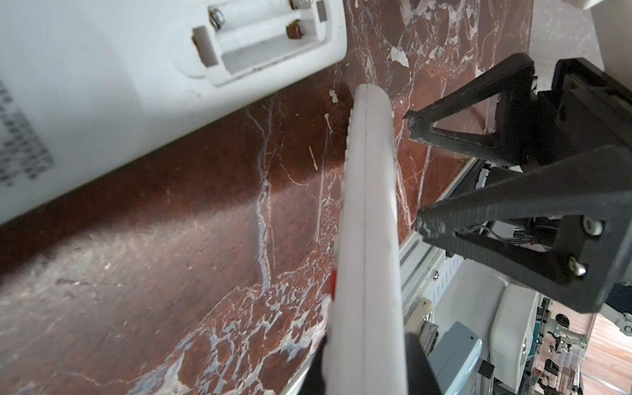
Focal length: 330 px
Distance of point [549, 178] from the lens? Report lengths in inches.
Approximately 4.3 in
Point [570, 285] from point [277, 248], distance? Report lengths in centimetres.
Approximately 13.9 cm
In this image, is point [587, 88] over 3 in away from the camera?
Yes
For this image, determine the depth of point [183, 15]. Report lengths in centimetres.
Approximately 10.7 cm
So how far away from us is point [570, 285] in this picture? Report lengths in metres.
Approximately 0.124 m
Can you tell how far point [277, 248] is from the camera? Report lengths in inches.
Approximately 7.4 in
